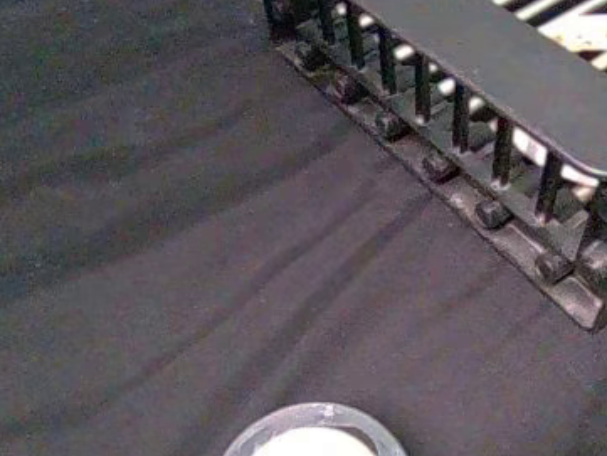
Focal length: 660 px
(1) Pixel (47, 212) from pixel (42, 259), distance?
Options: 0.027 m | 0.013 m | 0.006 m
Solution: 0.027 m
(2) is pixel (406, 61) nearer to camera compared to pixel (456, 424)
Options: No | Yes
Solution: No
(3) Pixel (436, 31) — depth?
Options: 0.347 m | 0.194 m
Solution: 0.194 m
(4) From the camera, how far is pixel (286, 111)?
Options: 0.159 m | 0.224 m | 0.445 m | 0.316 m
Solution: 0.316 m
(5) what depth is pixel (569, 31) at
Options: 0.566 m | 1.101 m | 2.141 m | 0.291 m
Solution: 0.291 m
